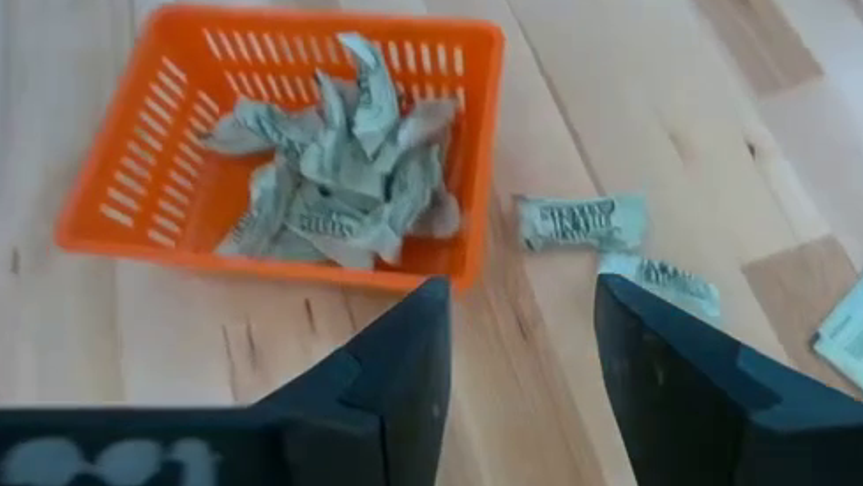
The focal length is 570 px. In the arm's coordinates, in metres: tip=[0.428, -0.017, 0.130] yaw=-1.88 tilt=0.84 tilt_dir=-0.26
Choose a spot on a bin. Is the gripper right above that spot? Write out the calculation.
Bin: at (119, 188)
Where the gripper would land: (524, 408)
Gap right in the picture ≈ -0.157 m
Gap up in the picture ≈ 0.078 m
Picture right, in the arm's axes = (cos(yaw), sin(yaw)) = (cos(-1.88), sin(-1.88)) = (-0.304, -0.953)
Picture up, in the arm's axes = (-sin(yaw), cos(yaw)) = (0.953, -0.304)
Move = gap right × picture right + gap up × picture up = -0.157 × (-0.304, -0.953) + 0.078 × (0.953, -0.304) = (0.122, 0.126) m
Target = tip + move = (0.428, -0.017) + (0.122, 0.126) = (0.550, 0.109) m
Length of the move = √(0.122² + 0.126²) = 0.175 m
Lined up (within 0.02 m)? 0.175 ≥ 0.02, so no
